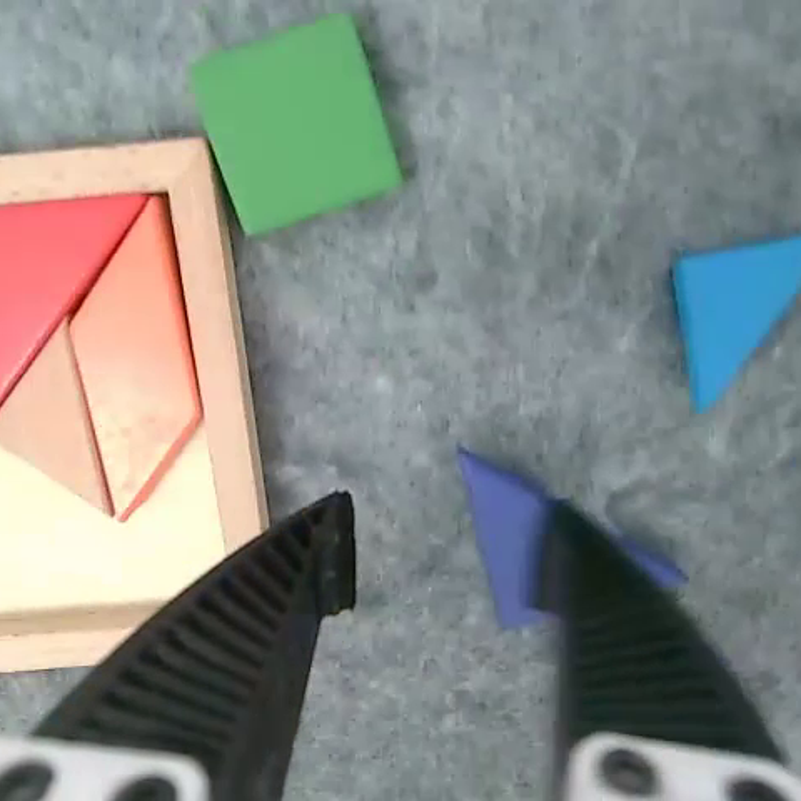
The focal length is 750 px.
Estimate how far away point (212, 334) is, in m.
0.170
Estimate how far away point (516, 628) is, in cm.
19.6
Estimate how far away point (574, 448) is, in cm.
18.4
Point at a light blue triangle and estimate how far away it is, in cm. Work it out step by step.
Location: (738, 301)
Edge pixels: (681, 255), (773, 328)
Apparent span = √((773 − 681)² + (328 − 255)²) = 117 px
True span ≈ 2.7 cm
Depth = focal length × true span / apparent span = 750 × 2.7 / 117 = 17.3 cm
